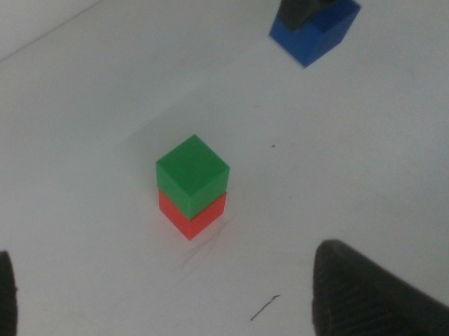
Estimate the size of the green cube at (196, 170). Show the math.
Real size: about 6.2 cm
Edge pixels: (168, 197), (215, 154)
Size in the image = sqrt((215 - 168)^2 + (197 - 154)^2) = 64 px
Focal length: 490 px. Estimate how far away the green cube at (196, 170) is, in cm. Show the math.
Distance from the camera = focal length * real size / size in the image = 490 * 6.2 / 64 = 47.5 cm
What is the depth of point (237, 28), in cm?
69.8
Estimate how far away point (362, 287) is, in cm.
9.3
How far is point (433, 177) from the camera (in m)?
0.542
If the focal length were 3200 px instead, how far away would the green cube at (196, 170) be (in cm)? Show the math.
Distance from the camera = focal length * real size / size in the image = 3200 * 6.2 / 64 = 310.0 cm
